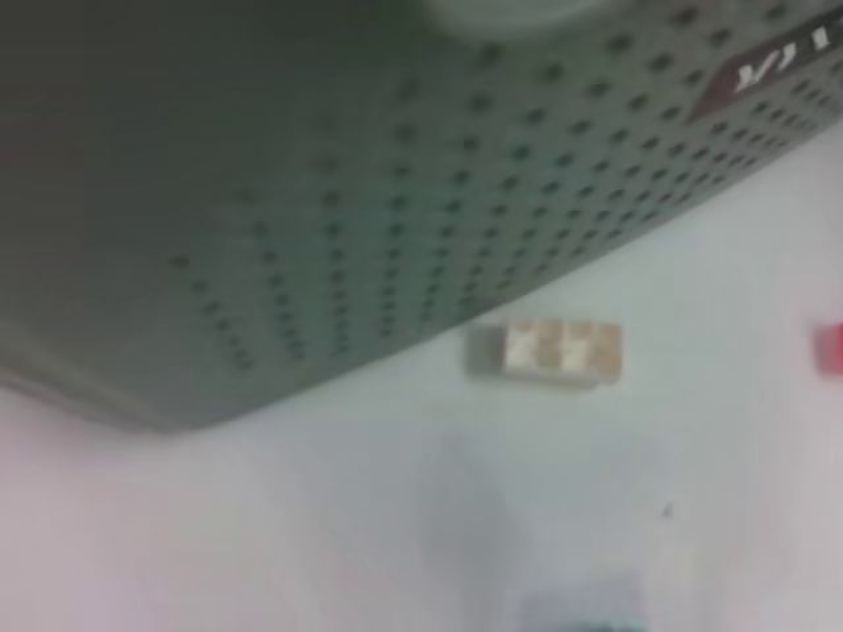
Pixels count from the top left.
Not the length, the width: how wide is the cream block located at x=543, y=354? roughly 17 mm
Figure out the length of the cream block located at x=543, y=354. roughly 32 mm
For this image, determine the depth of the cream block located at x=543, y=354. roughly 215 mm
